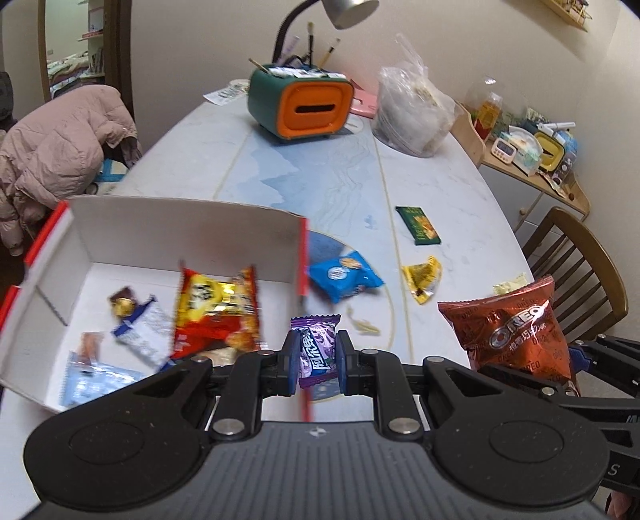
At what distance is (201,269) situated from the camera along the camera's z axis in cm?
33.6

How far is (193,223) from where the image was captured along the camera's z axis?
0.286 meters

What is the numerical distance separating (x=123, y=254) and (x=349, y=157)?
0.468 meters

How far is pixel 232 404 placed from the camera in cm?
6.9

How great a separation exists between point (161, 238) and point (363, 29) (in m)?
0.926

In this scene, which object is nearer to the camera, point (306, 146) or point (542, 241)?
point (306, 146)

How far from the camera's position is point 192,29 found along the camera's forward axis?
0.734 m

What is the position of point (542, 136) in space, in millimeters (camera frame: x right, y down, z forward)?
(814, -470, 777)

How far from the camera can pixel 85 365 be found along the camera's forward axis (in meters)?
0.220

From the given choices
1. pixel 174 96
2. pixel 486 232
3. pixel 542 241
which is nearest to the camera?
pixel 486 232

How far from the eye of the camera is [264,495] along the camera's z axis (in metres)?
0.041

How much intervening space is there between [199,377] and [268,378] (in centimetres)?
2.4

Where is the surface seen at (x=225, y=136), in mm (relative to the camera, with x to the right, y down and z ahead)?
(-192, -274, 568)

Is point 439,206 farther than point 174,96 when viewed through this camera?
No

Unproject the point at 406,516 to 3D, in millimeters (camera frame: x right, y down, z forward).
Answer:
(15, 41, 35)

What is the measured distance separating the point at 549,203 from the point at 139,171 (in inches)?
45.99

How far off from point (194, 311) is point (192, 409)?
195 millimetres

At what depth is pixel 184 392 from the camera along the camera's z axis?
2.85 inches

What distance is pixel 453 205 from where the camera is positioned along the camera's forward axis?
1.856 feet

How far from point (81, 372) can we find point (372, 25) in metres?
1.111

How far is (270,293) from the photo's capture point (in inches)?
13.68

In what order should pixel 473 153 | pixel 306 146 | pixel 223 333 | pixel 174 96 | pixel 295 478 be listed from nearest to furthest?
1. pixel 295 478
2. pixel 223 333
3. pixel 306 146
4. pixel 473 153
5. pixel 174 96

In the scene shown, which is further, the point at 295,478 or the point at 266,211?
the point at 266,211
